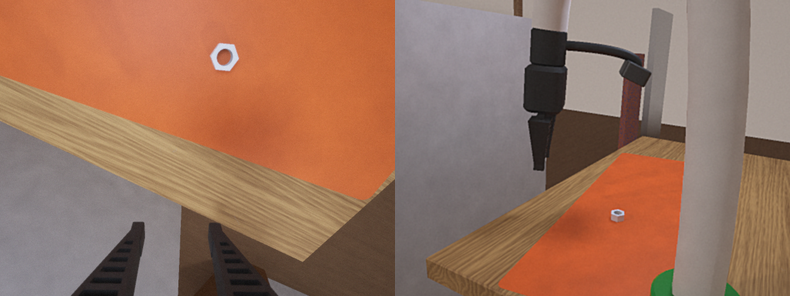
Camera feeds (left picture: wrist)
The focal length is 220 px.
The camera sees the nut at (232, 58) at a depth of 0.181 m.
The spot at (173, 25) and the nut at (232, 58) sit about 0.054 m from each other.
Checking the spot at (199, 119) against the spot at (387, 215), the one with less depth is the spot at (199, 119).
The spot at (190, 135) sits 0.215 m from the camera.
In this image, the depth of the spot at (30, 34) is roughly 0.173 m.
